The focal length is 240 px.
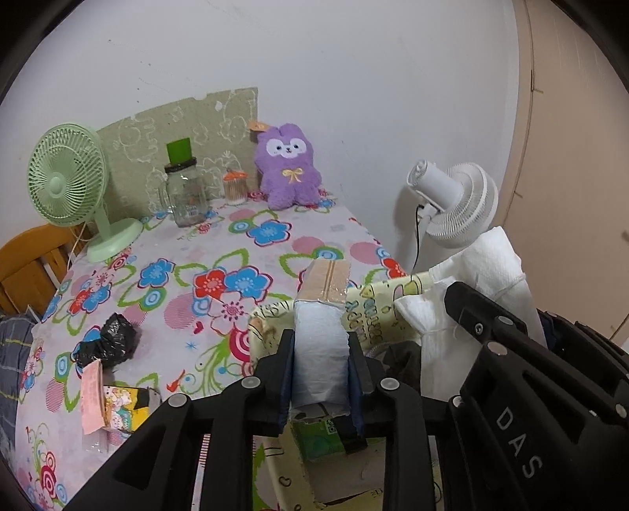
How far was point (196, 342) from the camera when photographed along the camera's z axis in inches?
9.83

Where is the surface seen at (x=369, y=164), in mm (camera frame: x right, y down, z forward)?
(156, -330, 659)

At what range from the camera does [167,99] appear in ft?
1.221

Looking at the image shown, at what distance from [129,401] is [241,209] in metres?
0.445

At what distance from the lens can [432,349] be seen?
122 millimetres

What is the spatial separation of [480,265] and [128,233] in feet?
2.014

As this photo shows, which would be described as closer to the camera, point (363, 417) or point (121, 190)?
point (363, 417)

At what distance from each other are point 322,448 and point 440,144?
2.916 feet

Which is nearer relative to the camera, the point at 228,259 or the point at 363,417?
the point at 363,417

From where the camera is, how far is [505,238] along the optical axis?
94 millimetres

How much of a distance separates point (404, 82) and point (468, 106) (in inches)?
11.95

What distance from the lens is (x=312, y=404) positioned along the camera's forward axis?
8.5 cm

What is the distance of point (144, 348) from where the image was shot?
236 mm

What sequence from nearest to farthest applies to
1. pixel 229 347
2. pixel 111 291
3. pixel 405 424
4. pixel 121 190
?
pixel 405 424
pixel 229 347
pixel 111 291
pixel 121 190

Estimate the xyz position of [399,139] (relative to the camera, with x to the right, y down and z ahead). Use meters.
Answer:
(0.251, -0.415, 0.630)

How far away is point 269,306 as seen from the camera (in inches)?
6.42

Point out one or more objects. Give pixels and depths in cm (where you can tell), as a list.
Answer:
- glass jar (184, 196)
- purple plush toy (285, 165): 47.4 cm
- green desk fan (67, 177)
- taped white plastic-wrapped packet (319, 353): 9.8 cm
- crumpled black bag (108, 339)
- toothpick holder (235, 188): 50.8 cm

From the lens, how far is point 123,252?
39.7 centimetres
